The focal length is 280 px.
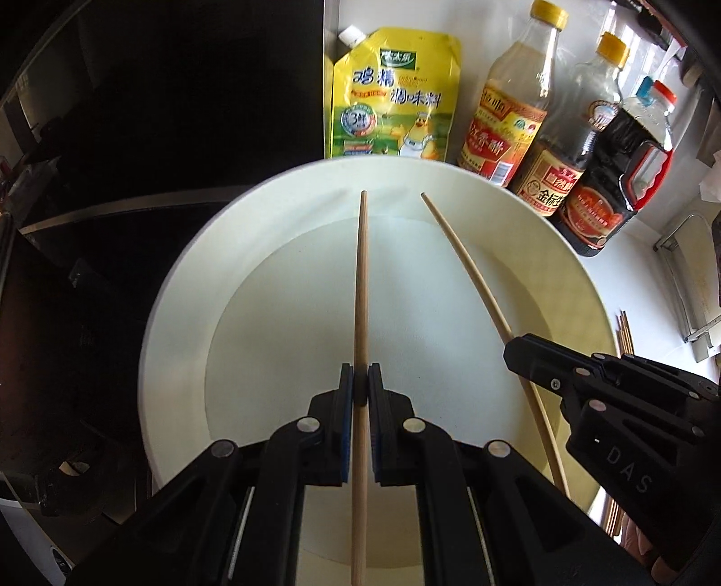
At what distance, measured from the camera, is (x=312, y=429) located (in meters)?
0.077

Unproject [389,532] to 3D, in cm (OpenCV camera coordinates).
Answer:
(1.8, 13.8, 12.3)

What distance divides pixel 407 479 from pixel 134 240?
0.338 metres

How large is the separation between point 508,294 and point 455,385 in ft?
0.297

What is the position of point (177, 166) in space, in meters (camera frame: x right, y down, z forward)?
(-0.195, -0.145, 0.222)

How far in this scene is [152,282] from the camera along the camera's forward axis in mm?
209

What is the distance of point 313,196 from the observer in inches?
7.42

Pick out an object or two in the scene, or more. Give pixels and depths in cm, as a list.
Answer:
- pale round basin (180, 280): 13.2 cm
- yellow seasoning pouch (392, 95): 21.6 cm

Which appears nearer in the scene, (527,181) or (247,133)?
(247,133)

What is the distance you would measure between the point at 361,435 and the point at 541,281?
0.184 meters

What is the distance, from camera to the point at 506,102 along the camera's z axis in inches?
6.47

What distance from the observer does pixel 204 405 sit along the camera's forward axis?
149mm

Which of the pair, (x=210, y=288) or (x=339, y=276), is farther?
(x=339, y=276)

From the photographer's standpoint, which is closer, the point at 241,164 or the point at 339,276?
the point at 339,276

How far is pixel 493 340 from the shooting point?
185 millimetres

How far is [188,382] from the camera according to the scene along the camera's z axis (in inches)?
5.48

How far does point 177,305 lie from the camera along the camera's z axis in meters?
0.132

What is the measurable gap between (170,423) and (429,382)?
15.6 cm
